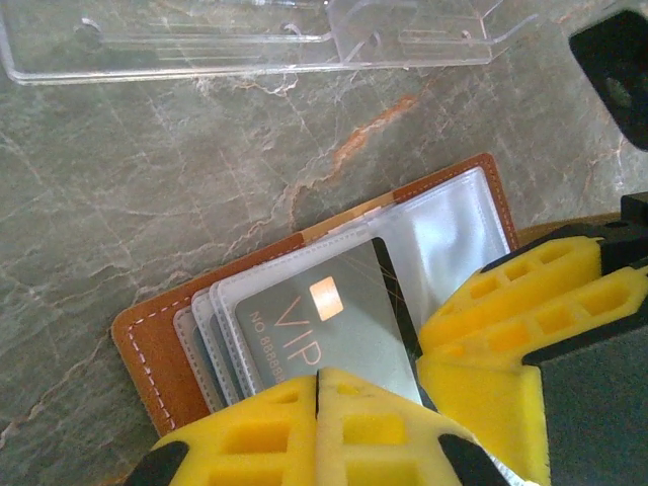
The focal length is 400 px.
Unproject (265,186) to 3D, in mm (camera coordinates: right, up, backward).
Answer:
(-17, 18, -124)

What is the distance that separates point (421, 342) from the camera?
13.5 centimetres

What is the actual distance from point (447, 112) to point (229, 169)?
108 mm

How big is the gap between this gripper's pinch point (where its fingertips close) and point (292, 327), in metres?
0.02

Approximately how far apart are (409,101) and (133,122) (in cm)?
10.8

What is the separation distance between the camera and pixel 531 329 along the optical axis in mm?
101

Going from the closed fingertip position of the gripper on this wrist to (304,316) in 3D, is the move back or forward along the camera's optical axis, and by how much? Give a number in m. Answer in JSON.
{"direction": "forward", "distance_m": 0.022}

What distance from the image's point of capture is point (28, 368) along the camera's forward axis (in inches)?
3.44

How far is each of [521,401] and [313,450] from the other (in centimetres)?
5.7

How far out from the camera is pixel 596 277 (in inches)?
4.60

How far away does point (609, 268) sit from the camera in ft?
0.38

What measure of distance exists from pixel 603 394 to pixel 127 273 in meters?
0.11

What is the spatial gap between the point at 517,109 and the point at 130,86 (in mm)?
189

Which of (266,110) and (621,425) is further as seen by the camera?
(266,110)

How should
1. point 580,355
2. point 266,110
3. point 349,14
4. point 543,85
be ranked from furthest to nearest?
1. point 543,85
2. point 349,14
3. point 266,110
4. point 580,355

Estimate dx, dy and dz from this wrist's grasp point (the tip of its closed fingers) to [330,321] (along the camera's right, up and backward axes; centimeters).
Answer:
(0.2, 1.2, -2.6)

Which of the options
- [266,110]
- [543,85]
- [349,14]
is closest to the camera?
[266,110]

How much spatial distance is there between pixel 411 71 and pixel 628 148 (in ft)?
0.72

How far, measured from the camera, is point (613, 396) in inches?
3.38

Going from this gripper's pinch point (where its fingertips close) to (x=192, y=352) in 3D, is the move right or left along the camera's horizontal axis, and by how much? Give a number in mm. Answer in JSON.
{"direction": "left", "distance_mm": 34}

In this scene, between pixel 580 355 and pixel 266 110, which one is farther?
pixel 266 110

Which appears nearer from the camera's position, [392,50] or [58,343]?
[58,343]

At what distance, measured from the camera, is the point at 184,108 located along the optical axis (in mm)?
112

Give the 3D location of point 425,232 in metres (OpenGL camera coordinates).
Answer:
(0.040, 0.004, -0.151)

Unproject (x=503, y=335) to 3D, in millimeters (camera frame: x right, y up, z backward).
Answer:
(50, -25, -107)

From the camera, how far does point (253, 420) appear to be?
0.07 metres

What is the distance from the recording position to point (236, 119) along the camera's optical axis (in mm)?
121
